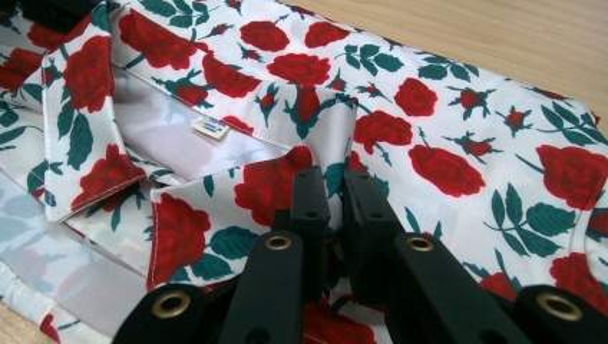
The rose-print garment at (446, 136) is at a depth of 6.9 in.
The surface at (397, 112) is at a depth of 6.9 in.
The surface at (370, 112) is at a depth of 6.7 in.
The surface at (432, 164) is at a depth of 6.4 in.
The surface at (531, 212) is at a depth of 6.0 in.
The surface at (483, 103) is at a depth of 7.4 in.
